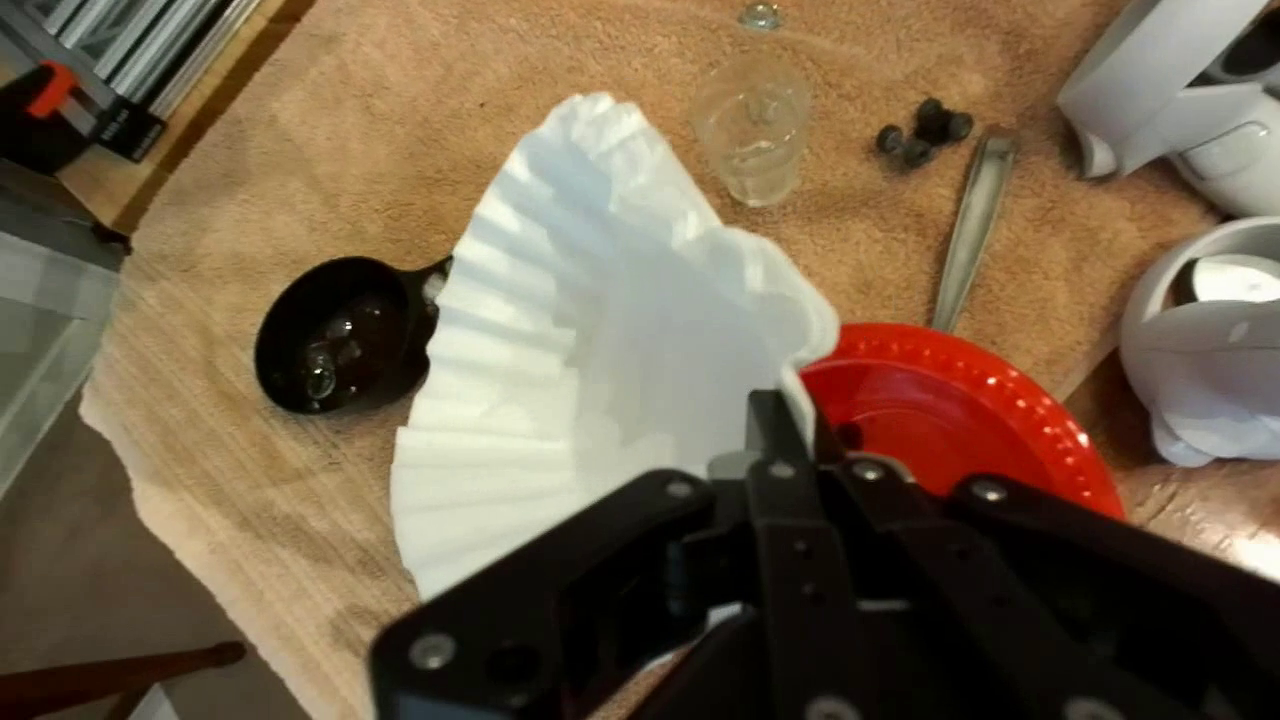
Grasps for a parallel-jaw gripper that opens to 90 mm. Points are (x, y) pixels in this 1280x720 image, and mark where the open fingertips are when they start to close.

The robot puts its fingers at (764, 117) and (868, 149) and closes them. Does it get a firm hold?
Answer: No

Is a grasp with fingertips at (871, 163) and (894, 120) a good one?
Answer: Yes

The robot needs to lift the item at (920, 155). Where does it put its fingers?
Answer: [[856, 129], [951, 175]]

